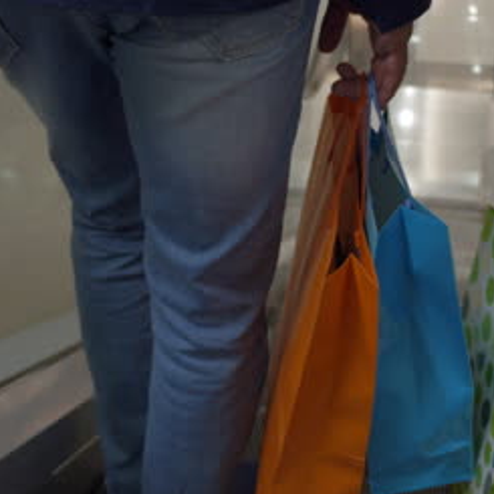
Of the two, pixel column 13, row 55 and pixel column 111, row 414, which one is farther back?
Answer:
pixel column 111, row 414
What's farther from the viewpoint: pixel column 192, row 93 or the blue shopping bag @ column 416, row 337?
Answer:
the blue shopping bag @ column 416, row 337
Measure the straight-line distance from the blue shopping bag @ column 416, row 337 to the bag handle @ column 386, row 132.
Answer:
approximately 258 mm
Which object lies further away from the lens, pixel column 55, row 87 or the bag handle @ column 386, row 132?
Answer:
the bag handle @ column 386, row 132
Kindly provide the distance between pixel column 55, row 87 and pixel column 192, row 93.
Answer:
approximately 199 mm
